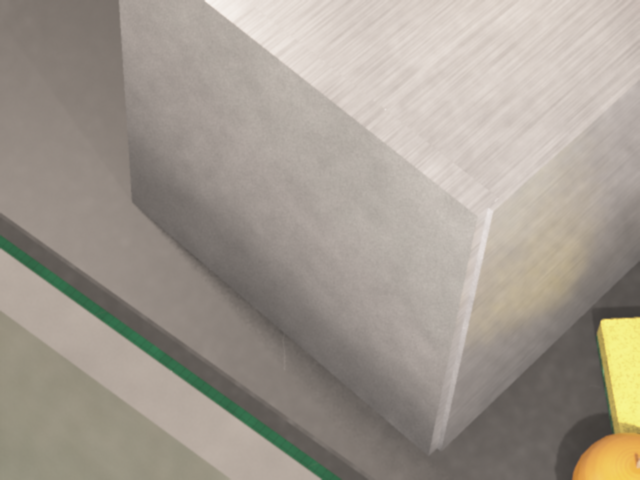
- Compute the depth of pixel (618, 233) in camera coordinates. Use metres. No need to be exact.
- 1.3 m
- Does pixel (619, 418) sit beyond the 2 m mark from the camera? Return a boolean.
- false
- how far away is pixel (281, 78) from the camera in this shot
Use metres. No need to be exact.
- 1.1 m
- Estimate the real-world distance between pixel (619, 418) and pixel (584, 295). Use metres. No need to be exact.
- 0.1 m
